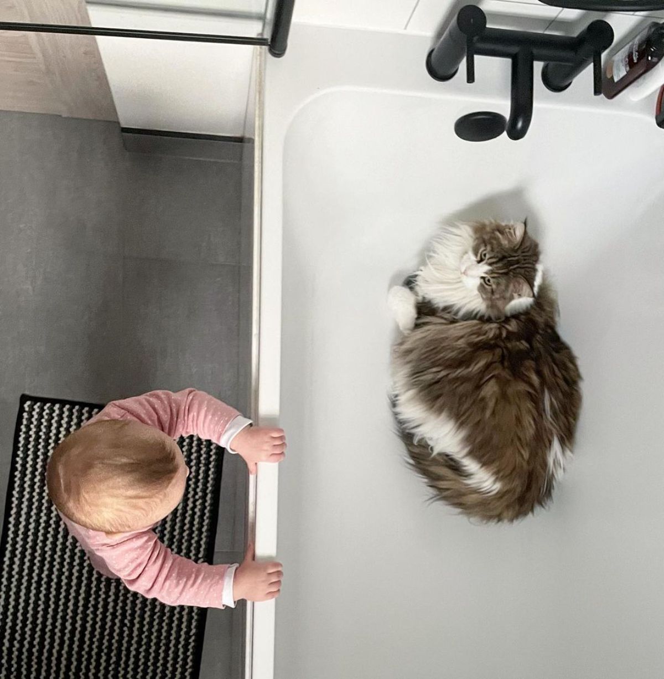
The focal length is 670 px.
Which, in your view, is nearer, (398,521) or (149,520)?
(149,520)

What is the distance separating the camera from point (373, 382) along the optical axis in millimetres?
1422

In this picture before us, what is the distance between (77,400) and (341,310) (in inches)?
24.0

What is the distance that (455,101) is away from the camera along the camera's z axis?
1223mm

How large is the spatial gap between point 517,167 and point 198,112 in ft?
2.34

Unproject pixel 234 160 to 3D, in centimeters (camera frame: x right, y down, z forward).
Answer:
(-24, -44, 163)

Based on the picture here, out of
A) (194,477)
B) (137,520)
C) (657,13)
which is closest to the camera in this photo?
(137,520)

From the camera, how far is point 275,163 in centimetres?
112

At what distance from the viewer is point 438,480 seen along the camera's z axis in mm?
1287

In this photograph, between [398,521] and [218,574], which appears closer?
[218,574]

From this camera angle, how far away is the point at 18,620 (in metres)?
1.29

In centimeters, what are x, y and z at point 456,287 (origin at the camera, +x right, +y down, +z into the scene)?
(25, -11, 136)

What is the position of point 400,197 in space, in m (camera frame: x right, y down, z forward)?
(0.15, -0.31, 1.44)

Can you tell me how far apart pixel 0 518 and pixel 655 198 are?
1495 mm

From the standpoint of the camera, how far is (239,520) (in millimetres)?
1404

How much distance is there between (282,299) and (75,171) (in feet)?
2.21

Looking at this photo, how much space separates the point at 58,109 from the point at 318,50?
71 centimetres

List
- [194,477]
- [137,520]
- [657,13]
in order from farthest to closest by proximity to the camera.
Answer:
[194,477], [657,13], [137,520]

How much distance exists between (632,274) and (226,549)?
40.8 inches

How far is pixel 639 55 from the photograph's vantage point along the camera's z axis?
3.71 ft

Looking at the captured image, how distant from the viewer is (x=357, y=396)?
1.41 m

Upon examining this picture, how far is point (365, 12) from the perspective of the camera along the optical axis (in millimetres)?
1159
